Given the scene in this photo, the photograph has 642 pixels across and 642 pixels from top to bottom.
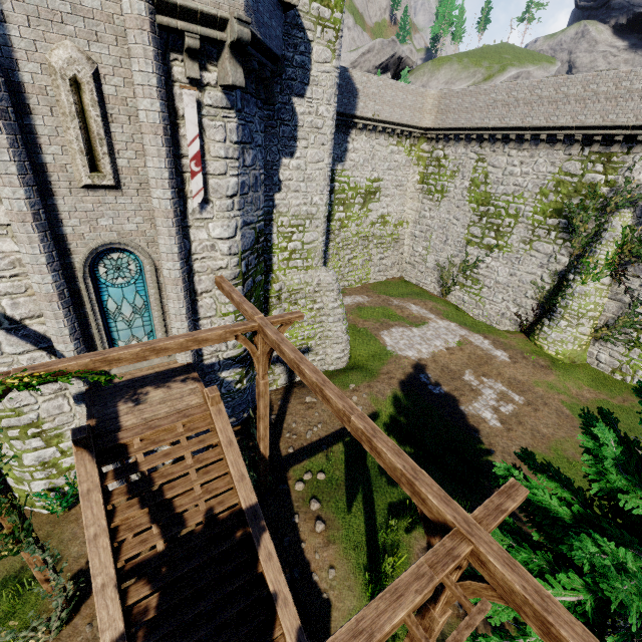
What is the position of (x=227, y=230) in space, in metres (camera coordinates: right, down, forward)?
(-3.01, -2.91, 10.29)

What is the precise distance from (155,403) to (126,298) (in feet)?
10.8

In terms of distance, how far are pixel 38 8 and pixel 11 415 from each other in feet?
32.4

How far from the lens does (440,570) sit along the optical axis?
3512mm

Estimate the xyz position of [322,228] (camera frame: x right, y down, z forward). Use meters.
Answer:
(0.08, -4.73, 16.38)

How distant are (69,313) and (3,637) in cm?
751

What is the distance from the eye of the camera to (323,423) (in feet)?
47.6

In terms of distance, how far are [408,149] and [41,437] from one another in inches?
1193

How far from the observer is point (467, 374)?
19.7 m

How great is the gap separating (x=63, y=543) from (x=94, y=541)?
5998 millimetres

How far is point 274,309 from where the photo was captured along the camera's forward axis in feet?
52.3

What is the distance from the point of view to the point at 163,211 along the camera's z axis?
8562 mm

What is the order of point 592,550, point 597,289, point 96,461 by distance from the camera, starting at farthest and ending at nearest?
point 597,289, point 96,461, point 592,550

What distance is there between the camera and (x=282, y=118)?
13023mm

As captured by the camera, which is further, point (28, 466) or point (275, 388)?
point (275, 388)

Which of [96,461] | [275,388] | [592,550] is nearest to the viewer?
[592,550]

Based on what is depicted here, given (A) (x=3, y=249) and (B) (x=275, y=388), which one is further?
(B) (x=275, y=388)

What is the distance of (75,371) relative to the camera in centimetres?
557

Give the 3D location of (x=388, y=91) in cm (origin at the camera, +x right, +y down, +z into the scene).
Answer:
(501, -1697, 2377)

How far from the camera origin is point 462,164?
25.7m

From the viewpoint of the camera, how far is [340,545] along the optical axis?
9625mm

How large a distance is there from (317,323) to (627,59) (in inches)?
4032

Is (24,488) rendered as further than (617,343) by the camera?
No
